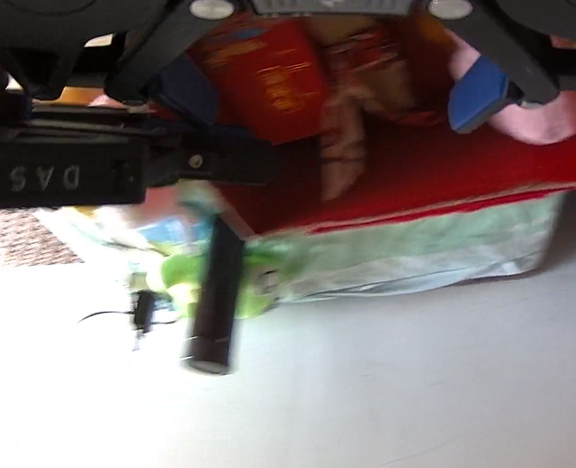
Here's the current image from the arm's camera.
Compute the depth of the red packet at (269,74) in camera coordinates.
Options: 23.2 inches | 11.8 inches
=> 11.8 inches
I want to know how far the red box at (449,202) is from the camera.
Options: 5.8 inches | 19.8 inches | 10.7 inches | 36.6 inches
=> 10.7 inches
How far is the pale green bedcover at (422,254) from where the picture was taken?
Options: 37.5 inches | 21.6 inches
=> 21.6 inches
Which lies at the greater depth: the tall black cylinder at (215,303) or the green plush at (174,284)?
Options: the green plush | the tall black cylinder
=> the green plush
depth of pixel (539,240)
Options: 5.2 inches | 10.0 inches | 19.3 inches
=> 19.3 inches
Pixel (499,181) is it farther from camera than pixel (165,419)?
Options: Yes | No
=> No
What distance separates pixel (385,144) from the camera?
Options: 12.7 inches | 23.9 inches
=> 12.7 inches
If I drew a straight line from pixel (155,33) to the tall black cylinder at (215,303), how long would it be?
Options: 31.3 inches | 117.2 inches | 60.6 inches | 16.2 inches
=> 16.2 inches
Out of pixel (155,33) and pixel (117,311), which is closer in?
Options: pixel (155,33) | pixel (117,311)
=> pixel (155,33)
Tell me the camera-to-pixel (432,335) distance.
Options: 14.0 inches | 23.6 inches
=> 23.6 inches
